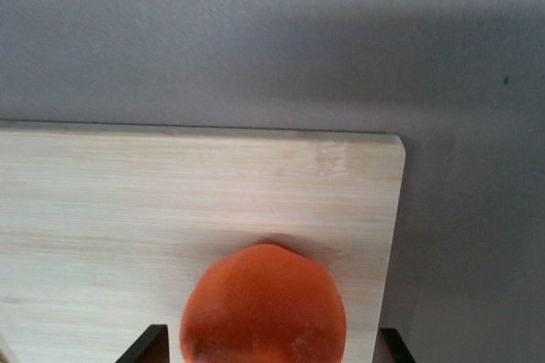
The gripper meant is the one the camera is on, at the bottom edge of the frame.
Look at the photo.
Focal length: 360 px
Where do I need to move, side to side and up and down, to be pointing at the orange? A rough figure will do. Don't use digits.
left: two millimetres / up: twenty-seven millimetres
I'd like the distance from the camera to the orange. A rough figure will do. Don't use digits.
one hundred thirty-six millimetres
